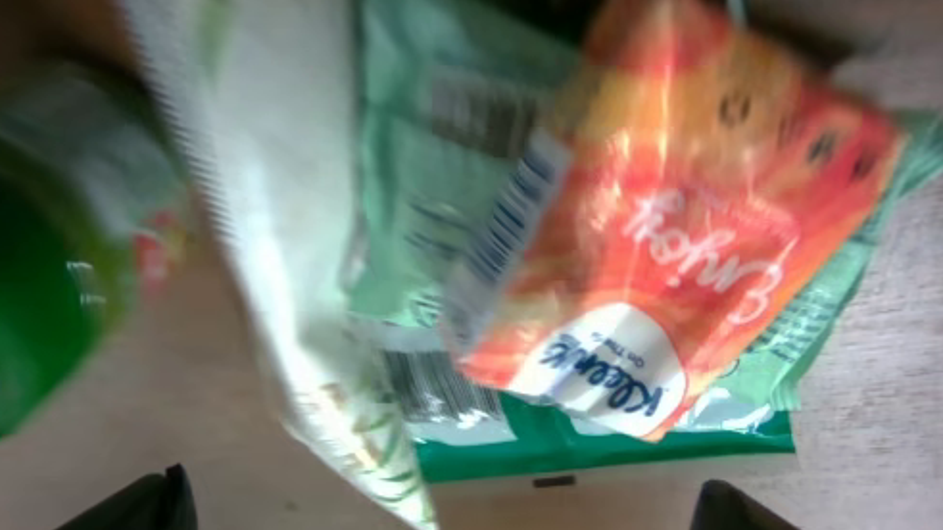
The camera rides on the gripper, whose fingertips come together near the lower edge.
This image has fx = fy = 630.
L/R offset to the green-lidded jar from the tips?
86 millimeters to the left, more or less.

Along the gripper's forward direction, how far do the fingertips have left to the green-lidded jar?
The green-lidded jar is 48 millimeters ahead.

